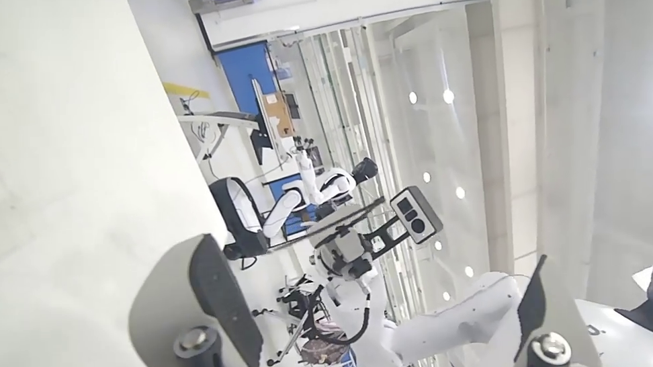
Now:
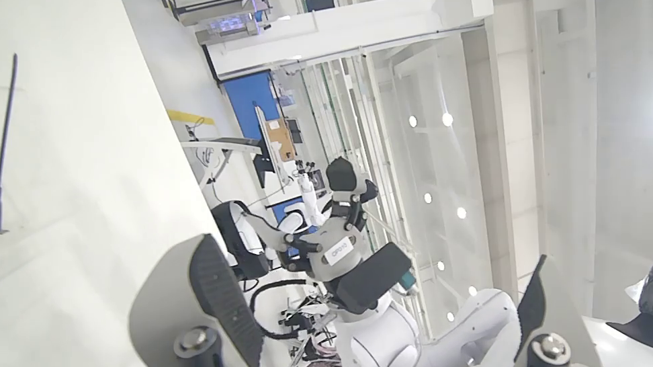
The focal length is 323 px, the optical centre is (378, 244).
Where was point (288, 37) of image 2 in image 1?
[285, 7]
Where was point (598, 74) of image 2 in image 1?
[604, 53]
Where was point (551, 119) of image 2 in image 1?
[555, 99]
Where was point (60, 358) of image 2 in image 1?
[62, 347]
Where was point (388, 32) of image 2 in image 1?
[390, 3]
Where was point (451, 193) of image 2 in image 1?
[451, 172]
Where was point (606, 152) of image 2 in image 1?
[609, 133]
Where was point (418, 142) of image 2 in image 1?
[417, 120]
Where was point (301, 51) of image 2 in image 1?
[299, 21]
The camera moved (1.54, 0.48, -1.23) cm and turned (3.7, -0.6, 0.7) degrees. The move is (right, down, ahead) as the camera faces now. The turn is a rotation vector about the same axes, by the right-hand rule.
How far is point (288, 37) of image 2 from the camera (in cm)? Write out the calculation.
Match in image 1: (285, 7)
Lens distortion: too large to triangulate
Depth ≈ 386.9 cm
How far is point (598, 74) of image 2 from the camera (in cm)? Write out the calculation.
Match in image 1: (604, 53)
Lens distortion: too large to triangulate
Depth ≈ 291.2 cm
